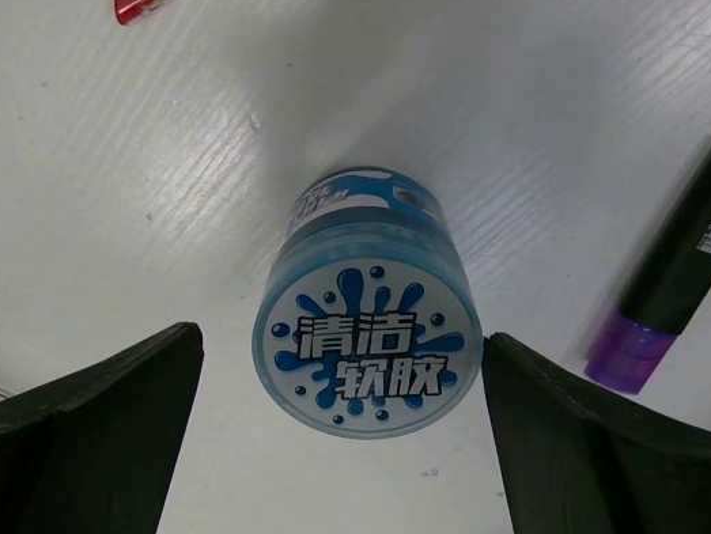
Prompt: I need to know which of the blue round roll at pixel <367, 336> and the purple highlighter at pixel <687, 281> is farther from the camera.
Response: The purple highlighter.

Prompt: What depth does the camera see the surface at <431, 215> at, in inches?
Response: 6.8 inches.

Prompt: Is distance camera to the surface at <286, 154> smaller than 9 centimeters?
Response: No.

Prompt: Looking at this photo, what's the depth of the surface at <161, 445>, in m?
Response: 0.122 meters.

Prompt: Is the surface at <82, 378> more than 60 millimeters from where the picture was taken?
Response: Yes.

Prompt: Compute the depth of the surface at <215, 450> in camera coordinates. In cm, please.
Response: 25.8 centimeters.

